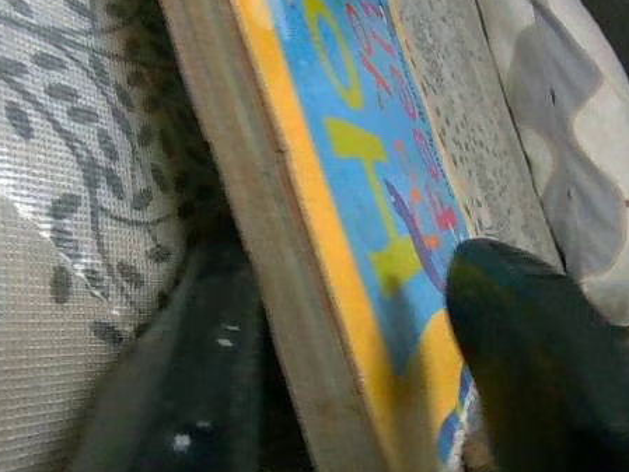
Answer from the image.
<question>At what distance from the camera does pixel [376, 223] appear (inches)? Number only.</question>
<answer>4.5</answer>
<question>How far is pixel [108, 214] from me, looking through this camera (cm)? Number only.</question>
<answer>8.1</answer>
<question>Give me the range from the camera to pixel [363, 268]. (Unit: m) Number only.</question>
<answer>0.098</answer>
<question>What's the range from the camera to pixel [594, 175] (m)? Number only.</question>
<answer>0.820</answer>
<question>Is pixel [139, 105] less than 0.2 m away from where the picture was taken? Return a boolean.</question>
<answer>True</answer>
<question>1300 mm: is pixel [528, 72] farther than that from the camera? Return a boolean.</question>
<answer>False</answer>
